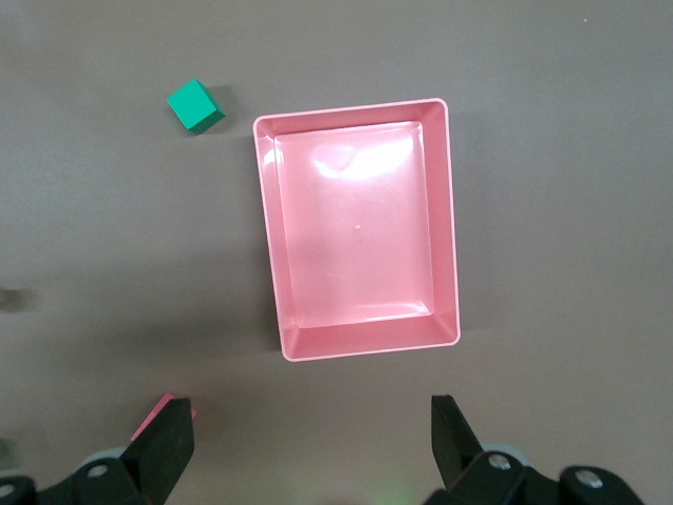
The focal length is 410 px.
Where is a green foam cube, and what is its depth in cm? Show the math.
Location: (192, 104)
Opposite edges: (180, 119), (211, 95)
Size in the image = √((211 - 180)² + (119 - 95)²) = 39 px
Real size ≈ 5.2 cm
Depth = focal length · real size / size in the image = 410 · 5.2 / 39 = 54.7 cm
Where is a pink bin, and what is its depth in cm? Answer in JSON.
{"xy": [355, 178], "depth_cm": 60.6}
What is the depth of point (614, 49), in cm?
58.0
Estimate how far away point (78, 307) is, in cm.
63.7
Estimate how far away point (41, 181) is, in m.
0.603
